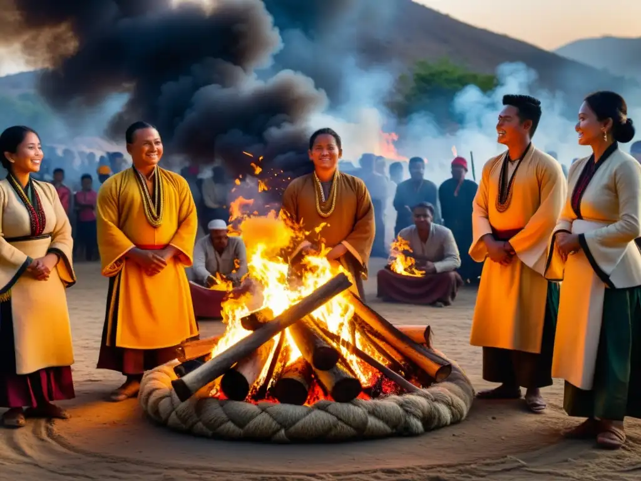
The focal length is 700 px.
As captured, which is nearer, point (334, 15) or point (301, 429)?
point (301, 429)

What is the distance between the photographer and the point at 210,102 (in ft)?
43.8

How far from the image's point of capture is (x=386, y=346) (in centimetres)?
533

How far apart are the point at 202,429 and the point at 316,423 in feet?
2.40

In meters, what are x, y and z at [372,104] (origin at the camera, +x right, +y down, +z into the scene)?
(1.75, -4.56, 23.53)

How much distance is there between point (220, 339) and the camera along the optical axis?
5316mm

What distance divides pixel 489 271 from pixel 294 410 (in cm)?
200

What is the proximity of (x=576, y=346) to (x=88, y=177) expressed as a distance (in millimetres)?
15169

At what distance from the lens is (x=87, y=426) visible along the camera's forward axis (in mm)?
4703

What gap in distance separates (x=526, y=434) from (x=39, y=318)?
3351 mm

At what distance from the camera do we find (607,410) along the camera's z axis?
4.18m

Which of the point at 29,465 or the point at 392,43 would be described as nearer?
the point at 29,465

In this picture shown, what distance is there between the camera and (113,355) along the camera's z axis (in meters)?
5.53

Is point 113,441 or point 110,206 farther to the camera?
point 110,206

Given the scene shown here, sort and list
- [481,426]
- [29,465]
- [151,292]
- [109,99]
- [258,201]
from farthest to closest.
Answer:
[109,99]
[258,201]
[151,292]
[481,426]
[29,465]

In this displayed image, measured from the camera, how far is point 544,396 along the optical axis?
5.49 metres

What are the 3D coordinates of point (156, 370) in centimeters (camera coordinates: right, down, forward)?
(-119, 95, 512)

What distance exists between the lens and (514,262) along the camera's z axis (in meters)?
5.25

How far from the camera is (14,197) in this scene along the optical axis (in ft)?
15.9

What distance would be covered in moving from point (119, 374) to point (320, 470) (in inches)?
124

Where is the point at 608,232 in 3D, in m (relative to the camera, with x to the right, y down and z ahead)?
(1.74, -0.05, 4.24)

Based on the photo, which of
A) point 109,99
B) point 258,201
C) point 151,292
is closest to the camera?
point 151,292

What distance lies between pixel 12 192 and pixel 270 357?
2.12 metres
